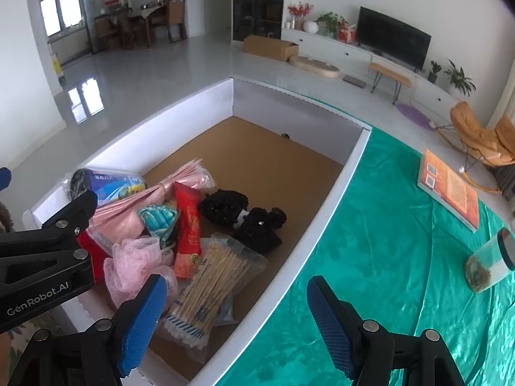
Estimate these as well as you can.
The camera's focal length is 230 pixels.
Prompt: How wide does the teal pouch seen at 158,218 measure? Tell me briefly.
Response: 43 mm wide.

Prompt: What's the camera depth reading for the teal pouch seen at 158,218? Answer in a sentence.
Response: It's roughly 270 mm from the lens.

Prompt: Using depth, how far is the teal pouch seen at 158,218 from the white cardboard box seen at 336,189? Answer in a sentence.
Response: It comes to 208 mm.

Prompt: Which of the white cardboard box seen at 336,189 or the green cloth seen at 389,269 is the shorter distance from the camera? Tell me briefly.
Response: The white cardboard box, by the look of it.

